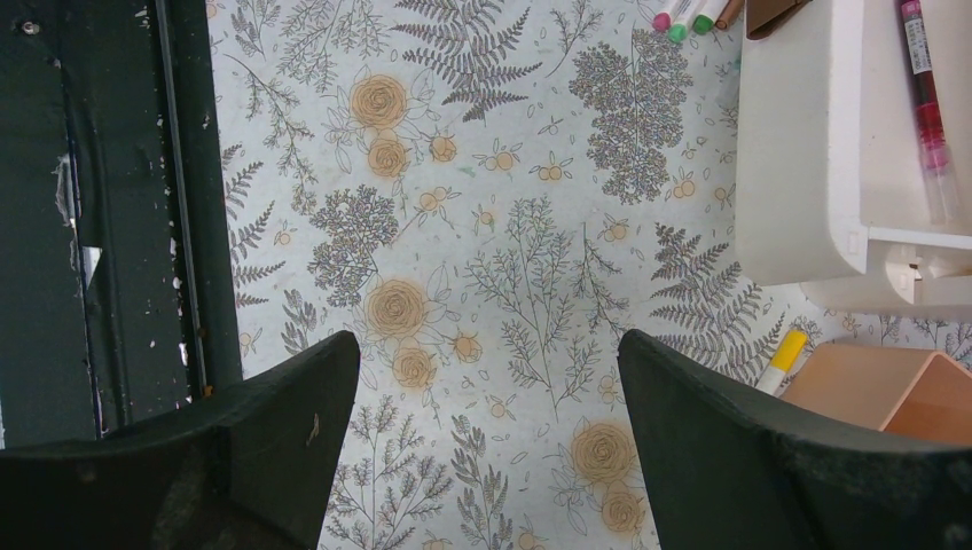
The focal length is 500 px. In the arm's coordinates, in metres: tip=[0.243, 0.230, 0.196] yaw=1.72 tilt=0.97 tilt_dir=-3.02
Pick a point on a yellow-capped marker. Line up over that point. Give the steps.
Yellow-capped marker: at (794, 340)
Spot straight below the gripper: (481, 335)
Error right in the picture ≈ 0.217 m
Error up in the picture ≈ -0.004 m
Picture right, in the arm's axes = (cos(yaw), sin(yaw)) = (cos(1.72), sin(1.72)) = (-0.149, 0.989)
Picture up, in the arm's axes = (-sin(yaw), cos(yaw)) = (-0.989, -0.149)
Move = error right × picture right + error up × picture up = 0.217 × (-0.149, 0.989) + (-0.004) × (-0.989, -0.149) = (-0.028, 0.215) m
Target = tip + move = (0.243, 0.230) + (-0.028, 0.215) = (0.215, 0.445) m
Distance to move = √((-0.028)² + 0.215²) = 0.217 m
Lined up to begin with (within 0.02 m)? 0.217 ≥ 0.02, so no
